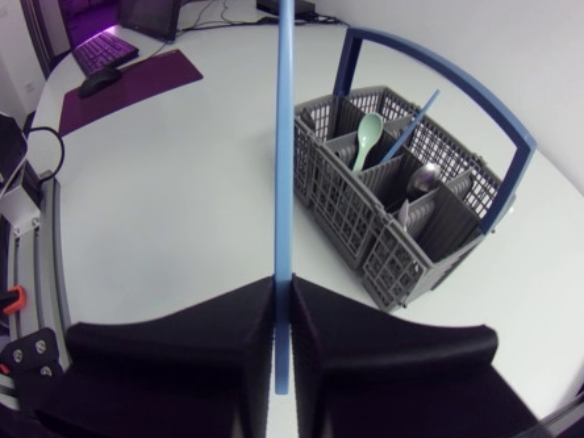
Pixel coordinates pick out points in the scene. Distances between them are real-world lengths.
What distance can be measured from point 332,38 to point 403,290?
77.6cm

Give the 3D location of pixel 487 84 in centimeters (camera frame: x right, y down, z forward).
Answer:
(47.2, -31.4, 55.3)

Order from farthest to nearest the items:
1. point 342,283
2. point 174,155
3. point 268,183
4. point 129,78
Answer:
point 129,78 > point 174,155 > point 268,183 > point 342,283

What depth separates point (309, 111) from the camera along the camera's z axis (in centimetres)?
31.5

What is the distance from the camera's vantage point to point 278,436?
0.721ft

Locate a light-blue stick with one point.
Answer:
(282, 180)

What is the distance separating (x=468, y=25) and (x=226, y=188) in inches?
26.11

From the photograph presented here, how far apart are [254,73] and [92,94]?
403 mm

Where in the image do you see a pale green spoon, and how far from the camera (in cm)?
(367,132), 29.2 cm

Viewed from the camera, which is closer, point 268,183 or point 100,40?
point 268,183

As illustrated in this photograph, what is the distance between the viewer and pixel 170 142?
1.467ft

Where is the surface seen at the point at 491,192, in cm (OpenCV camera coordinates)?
(21.0, -2.5, 26.4)

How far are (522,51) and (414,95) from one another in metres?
0.291

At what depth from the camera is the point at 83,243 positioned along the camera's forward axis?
0.329 m

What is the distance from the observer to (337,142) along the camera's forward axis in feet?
0.958

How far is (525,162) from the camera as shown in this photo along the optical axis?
0.507 feet

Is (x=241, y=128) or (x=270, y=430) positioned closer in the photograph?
(x=270, y=430)

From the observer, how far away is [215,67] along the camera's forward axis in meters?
0.615

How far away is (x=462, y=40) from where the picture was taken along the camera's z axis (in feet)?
1.787
